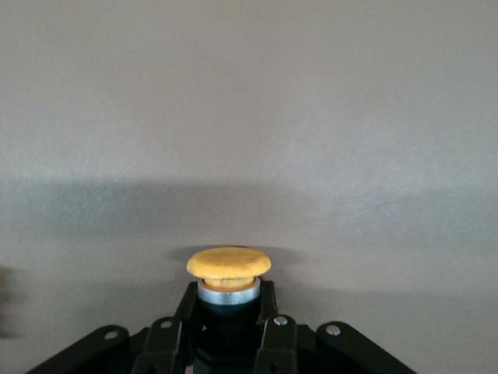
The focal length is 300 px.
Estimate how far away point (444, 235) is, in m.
0.16
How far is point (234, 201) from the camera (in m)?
0.17
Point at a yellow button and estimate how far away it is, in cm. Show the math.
Position in the image: (227, 268)
Opposite edges: (187, 269), (268, 269)
Size in pixels = 268 - 187 = 81 px
Real size ≈ 3.9 cm
Depth = focal length · real size / size in pixels = 300 · 3.9 / 81 = 14.4 cm
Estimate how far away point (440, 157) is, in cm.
16.6
